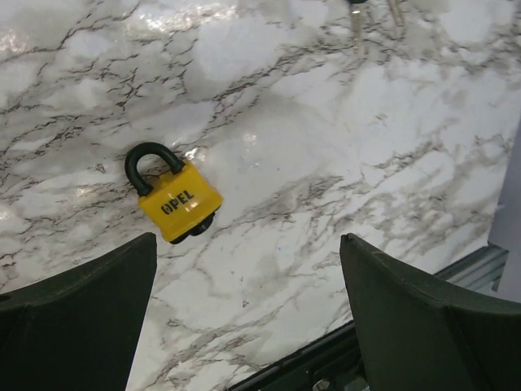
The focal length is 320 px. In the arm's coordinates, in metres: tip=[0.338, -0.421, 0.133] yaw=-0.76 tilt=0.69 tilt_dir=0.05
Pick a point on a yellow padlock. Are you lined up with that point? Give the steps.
Yellow padlock: at (175, 200)
Spot straight below the gripper: (195, 189)
Gap right in the picture ≈ -0.014 m
Gap up in the picture ≈ -0.006 m
Picture right, in the arm's axes = (cos(yaw), sin(yaw)) = (cos(-0.76), sin(-0.76)) = (0.725, -0.689)
Picture up, in the arm's axes = (-sin(yaw), cos(yaw)) = (0.689, 0.725)
Move = gap right · picture right + gap up · picture up = -0.014 · (0.725, -0.689) + (-0.006) · (0.689, 0.725) = (-0.014, 0.005) m
New position = tip + move = (0.338, -0.421) + (-0.014, 0.005) = (0.324, -0.416) m
Length of the move = √((-0.014)² + 0.005²) = 0.015 m
Lined up (within 0.02 m)? 0.015 < 0.02, so yes
